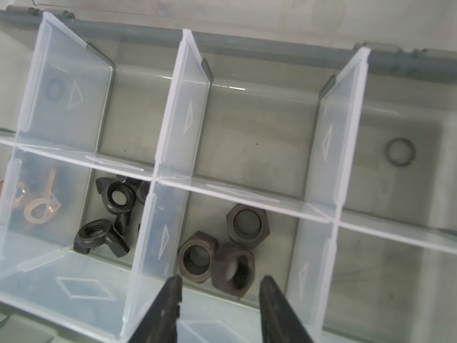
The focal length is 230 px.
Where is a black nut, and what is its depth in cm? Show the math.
Position in the image: (247, 225)
Edges: (227, 222), (269, 230)
Span in pixels = √((269 − 227)² + (230 − 222)²) = 43 px
Physical span ≈ 2.4 cm
Depth = focal length × physical span / span in pixels = 230 × 2.4 / 43 = 12.8 cm
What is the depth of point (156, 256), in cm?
11.1
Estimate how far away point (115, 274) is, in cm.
13.9
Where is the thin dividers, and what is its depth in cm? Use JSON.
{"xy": [172, 115], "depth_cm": 9.9}
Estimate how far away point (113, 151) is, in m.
0.161
